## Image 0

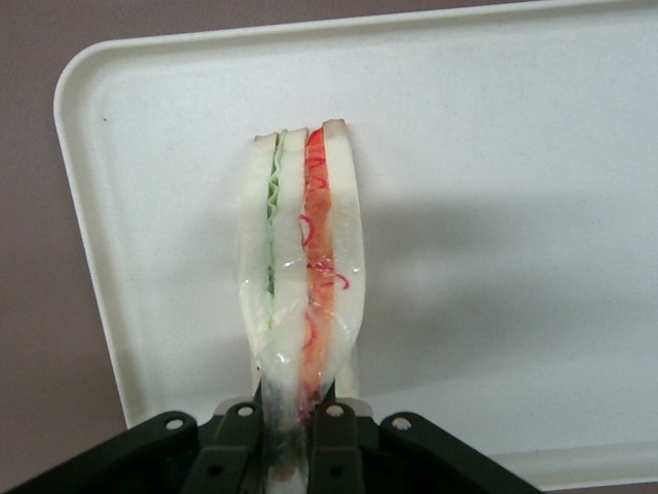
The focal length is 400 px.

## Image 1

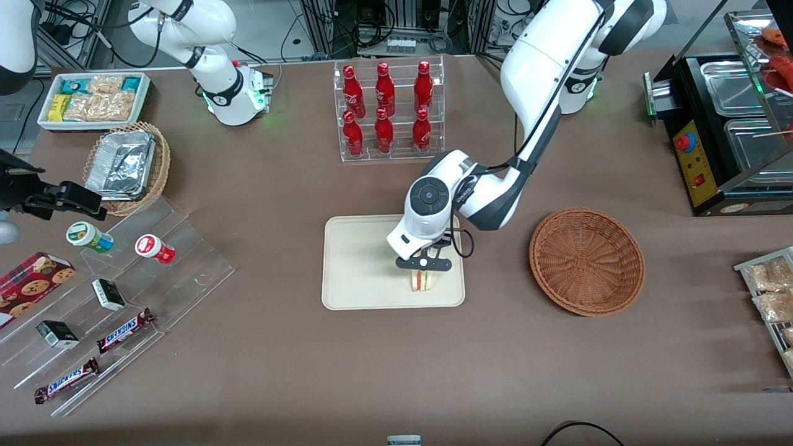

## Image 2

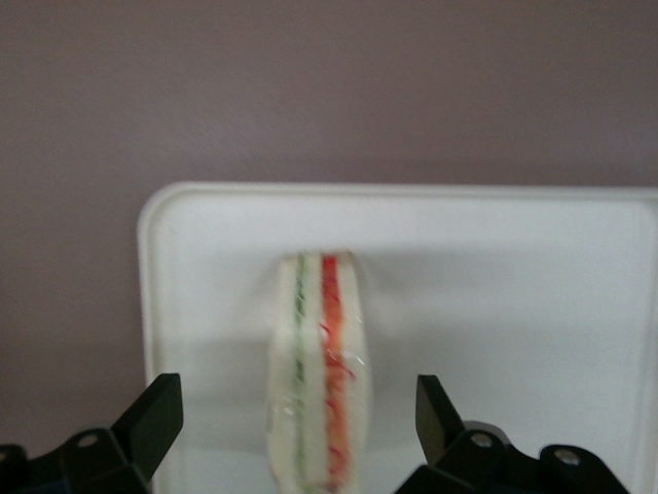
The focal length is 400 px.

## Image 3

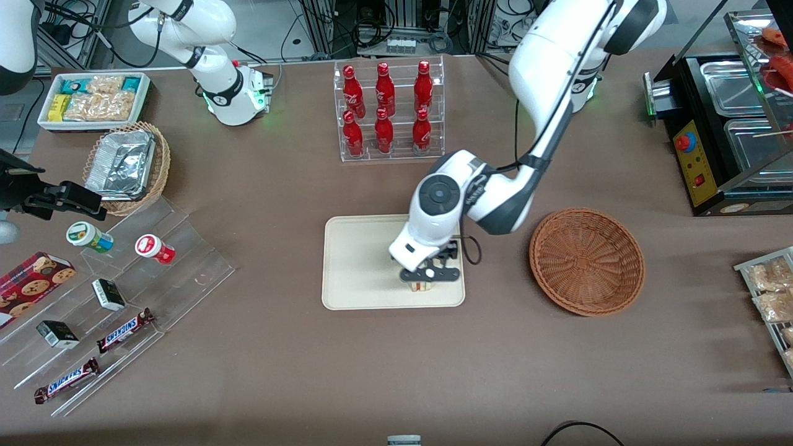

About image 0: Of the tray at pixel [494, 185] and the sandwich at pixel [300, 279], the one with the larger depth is the tray.
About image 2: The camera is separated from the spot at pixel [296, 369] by 8.1 inches.
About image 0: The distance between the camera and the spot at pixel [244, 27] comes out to 7.5 inches.
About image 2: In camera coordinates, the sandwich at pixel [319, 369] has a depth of 8.0 inches.
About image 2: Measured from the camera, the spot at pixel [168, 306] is 10.7 inches away.
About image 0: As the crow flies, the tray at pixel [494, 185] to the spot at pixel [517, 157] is 0.7 inches.
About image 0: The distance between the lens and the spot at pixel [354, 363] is 8.7 inches.
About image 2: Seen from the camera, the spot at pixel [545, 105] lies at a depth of 10.7 inches.
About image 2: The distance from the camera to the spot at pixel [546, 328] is 11.5 inches.
